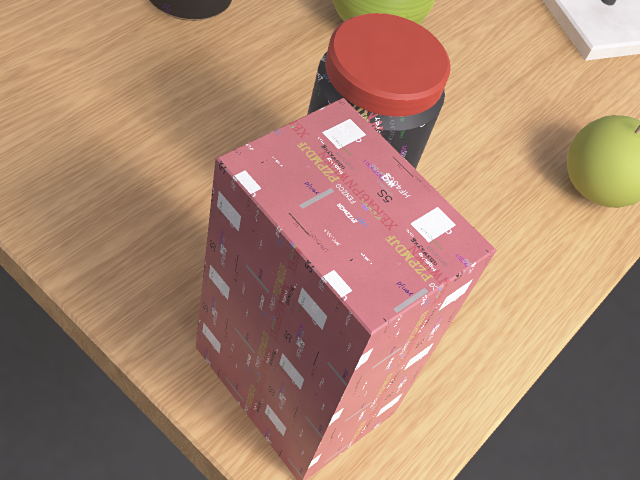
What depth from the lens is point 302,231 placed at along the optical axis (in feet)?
0.976

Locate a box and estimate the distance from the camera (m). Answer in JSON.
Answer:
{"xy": [328, 281], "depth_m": 0.287}

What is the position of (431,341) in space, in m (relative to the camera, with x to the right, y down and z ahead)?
(0.050, 0.045, 0.357)

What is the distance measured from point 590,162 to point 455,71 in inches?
5.49

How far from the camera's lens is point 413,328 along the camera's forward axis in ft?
1.029

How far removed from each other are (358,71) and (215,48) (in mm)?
229

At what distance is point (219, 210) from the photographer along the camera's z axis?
13.03 inches

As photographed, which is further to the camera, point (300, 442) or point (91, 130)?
point (91, 130)

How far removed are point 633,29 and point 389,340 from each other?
1.554 feet

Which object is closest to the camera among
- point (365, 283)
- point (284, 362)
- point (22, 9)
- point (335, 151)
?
point (365, 283)

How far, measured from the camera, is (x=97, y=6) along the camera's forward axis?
0.583 meters

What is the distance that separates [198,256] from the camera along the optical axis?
0.475m

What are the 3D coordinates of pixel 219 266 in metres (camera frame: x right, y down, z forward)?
(-0.045, 0.012, 0.359)

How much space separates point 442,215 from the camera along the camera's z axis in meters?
0.314

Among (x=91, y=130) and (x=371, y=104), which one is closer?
(x=371, y=104)

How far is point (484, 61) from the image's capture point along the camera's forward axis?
0.624 meters

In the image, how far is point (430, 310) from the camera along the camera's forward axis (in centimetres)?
31.0

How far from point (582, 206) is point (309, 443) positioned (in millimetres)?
286
